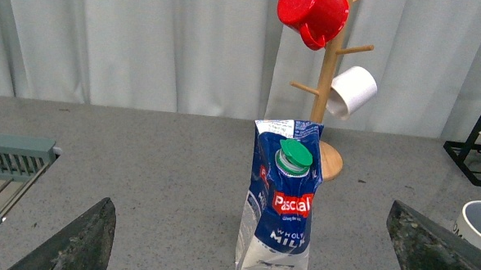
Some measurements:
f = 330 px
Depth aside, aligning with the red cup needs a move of 105 millimetres right and 18 millimetres up.
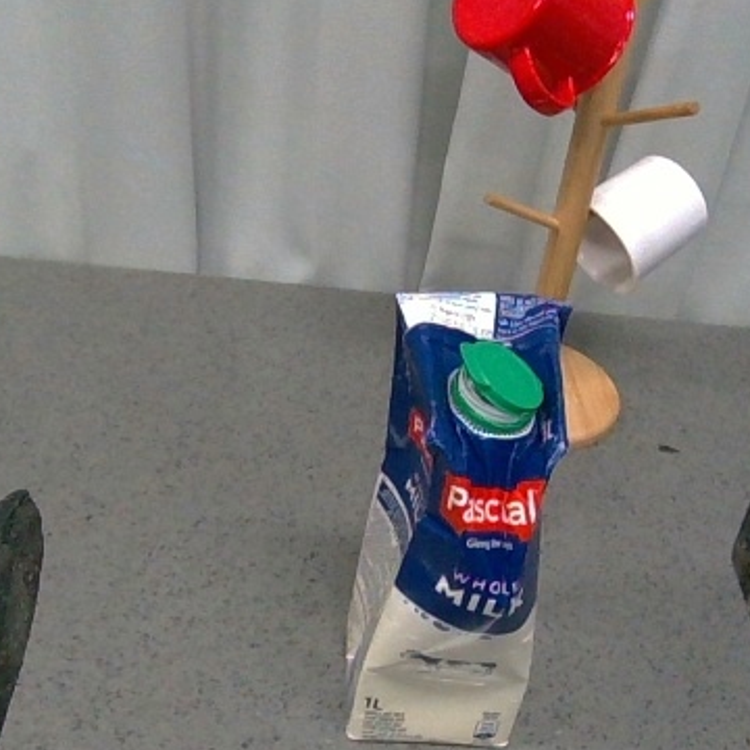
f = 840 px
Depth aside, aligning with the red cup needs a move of 108 millimetres right and 16 millimetres up.
